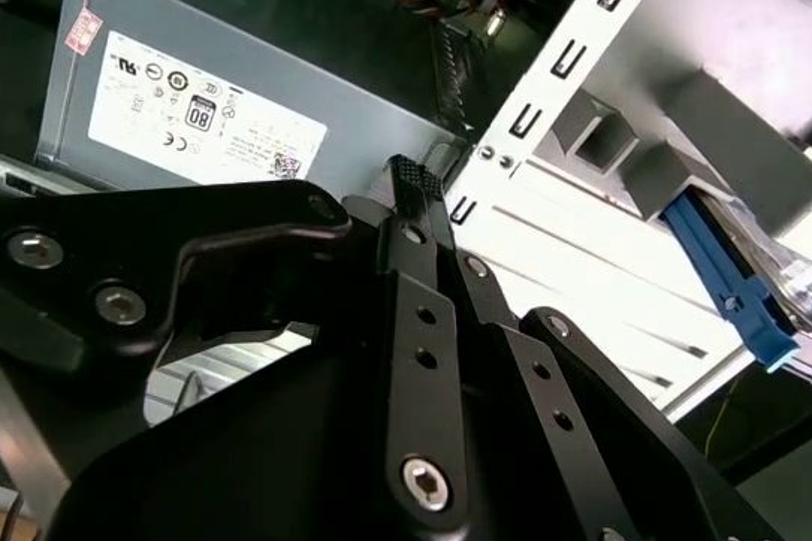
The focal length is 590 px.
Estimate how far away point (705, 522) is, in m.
0.081
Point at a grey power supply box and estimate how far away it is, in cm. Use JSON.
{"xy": [219, 59], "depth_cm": 19.5}
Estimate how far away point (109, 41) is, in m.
0.193
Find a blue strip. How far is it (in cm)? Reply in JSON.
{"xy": [737, 296], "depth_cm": 27.6}
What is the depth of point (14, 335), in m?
0.068
